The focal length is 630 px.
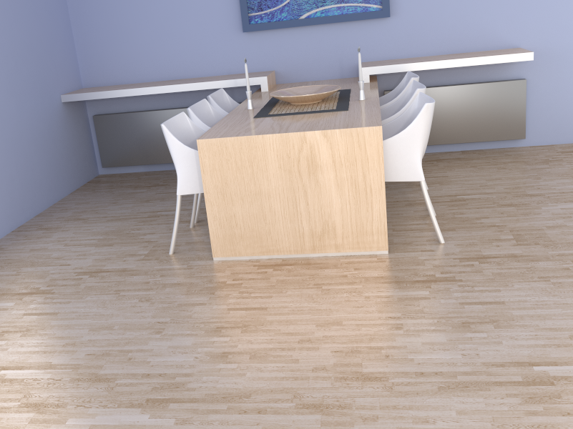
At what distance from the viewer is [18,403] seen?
244 cm

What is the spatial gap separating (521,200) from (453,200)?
425mm

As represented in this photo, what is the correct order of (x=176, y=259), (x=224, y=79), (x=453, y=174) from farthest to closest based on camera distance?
1. (x=224, y=79)
2. (x=453, y=174)
3. (x=176, y=259)

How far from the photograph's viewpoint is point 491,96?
17.7 feet

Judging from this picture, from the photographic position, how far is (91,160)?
597cm

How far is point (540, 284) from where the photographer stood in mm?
3009

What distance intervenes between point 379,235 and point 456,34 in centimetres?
260

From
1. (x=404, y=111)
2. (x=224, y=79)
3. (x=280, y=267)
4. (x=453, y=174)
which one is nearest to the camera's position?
(x=280, y=267)

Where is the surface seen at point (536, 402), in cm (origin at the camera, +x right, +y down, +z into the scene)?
(84, 63, 217)

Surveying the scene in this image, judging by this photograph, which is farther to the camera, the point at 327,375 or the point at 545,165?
the point at 545,165

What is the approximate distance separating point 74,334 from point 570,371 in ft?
6.92

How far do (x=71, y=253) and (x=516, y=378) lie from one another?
282cm

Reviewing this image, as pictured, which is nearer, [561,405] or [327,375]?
[561,405]

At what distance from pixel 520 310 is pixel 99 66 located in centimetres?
443

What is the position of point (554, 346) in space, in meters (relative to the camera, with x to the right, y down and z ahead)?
(1.03, 0.51, 2.50)

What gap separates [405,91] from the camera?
179 inches

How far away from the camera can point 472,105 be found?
17.8 ft

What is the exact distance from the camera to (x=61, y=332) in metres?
2.98

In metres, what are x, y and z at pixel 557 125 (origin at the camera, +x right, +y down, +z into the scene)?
(2.30, -0.76, 5.47)

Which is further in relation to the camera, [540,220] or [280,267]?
[540,220]

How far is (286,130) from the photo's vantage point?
3.46m

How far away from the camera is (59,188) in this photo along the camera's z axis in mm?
5344

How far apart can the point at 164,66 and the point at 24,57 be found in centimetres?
125
